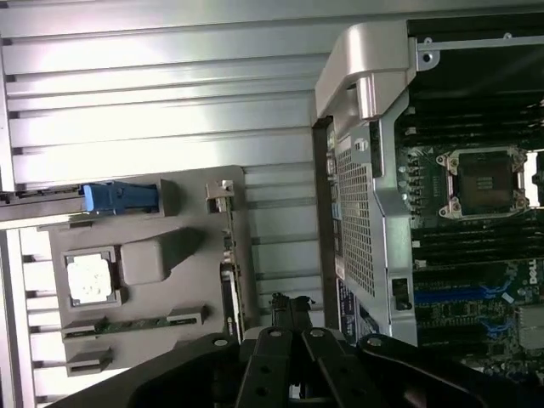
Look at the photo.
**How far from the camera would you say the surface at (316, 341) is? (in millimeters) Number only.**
104

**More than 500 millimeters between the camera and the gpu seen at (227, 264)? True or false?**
False

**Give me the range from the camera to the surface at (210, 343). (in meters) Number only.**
0.100

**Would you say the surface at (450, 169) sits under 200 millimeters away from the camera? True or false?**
False

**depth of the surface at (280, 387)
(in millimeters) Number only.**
76

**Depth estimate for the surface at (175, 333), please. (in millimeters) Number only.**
369

